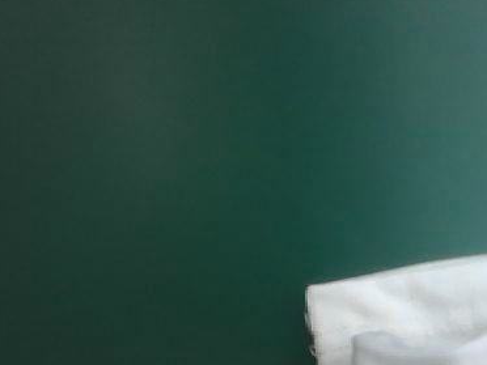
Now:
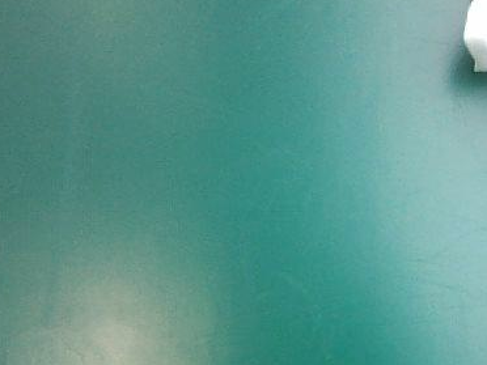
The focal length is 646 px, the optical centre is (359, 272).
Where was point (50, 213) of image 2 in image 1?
out of view
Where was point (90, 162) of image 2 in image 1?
out of view
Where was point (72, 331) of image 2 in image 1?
out of view
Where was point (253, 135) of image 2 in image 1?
out of view
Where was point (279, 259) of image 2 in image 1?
out of view
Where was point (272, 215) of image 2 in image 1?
out of view
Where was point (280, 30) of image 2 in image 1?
out of view
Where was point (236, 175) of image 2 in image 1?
out of view
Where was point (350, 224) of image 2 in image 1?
out of view
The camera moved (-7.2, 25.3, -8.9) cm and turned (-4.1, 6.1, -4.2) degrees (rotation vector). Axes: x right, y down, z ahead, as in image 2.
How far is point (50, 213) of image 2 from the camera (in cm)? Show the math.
In image 1: out of view, so can't triangulate
Depth ≈ 29.6 cm
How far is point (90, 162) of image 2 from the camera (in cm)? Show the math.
In image 1: out of view, so can't triangulate
Depth ≈ 29.6 cm
